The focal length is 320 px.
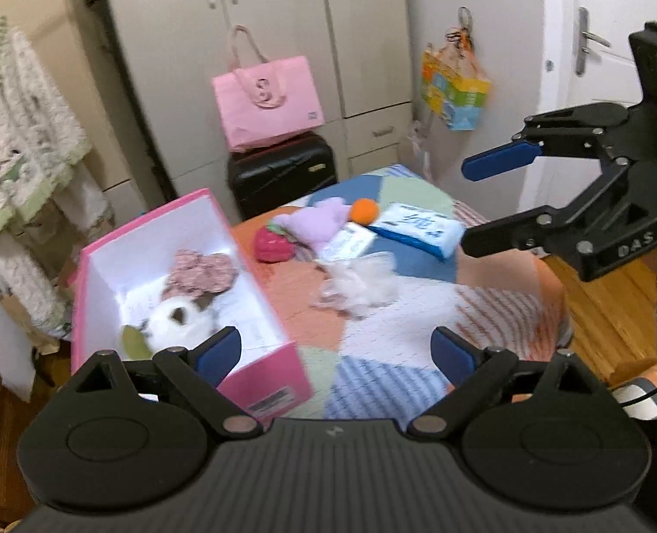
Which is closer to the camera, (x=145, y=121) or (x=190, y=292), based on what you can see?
(x=190, y=292)

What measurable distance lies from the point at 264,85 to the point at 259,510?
1.046 meters

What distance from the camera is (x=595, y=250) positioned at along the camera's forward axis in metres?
0.090

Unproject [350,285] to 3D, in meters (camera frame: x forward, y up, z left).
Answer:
(0.345, -0.020, -0.023)

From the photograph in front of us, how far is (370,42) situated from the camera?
3.241ft

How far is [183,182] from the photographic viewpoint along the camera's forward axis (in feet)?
3.436

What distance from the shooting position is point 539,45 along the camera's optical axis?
549 millimetres

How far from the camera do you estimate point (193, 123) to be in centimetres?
93.2

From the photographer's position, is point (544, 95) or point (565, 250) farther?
point (544, 95)

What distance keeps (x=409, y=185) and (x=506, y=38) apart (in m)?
0.627

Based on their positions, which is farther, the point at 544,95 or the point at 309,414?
the point at 544,95

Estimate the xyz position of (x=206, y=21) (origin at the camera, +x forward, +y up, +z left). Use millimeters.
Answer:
(730, 748, 379)

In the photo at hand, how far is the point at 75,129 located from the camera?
723mm

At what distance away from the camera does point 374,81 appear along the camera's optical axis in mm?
1107

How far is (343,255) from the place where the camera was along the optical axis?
1.312 feet

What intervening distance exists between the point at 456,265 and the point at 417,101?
110.3 cm

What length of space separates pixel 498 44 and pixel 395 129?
65.5cm

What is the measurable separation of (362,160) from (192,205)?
1.050 metres

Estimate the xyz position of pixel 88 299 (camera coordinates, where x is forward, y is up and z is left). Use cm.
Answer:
(30.8, -4.3, 28.7)

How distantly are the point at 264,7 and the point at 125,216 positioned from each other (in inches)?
37.31

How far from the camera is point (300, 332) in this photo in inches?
14.05

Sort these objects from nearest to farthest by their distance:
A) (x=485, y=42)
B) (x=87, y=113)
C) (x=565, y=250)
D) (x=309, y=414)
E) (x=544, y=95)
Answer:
(x=565, y=250) → (x=309, y=414) → (x=544, y=95) → (x=485, y=42) → (x=87, y=113)

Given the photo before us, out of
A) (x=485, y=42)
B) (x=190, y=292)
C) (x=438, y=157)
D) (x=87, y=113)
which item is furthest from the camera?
(x=438, y=157)
